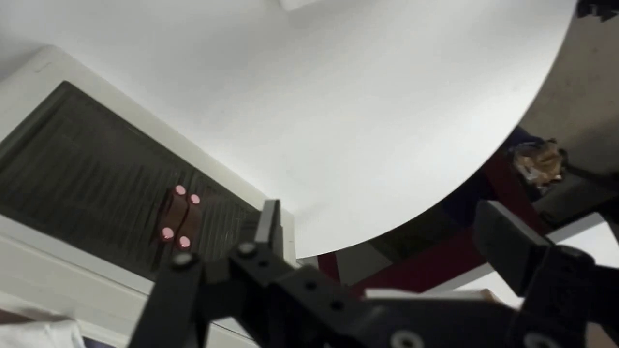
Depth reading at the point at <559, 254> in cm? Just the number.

11.7

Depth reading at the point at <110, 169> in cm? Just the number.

41.7

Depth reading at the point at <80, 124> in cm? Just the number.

42.1

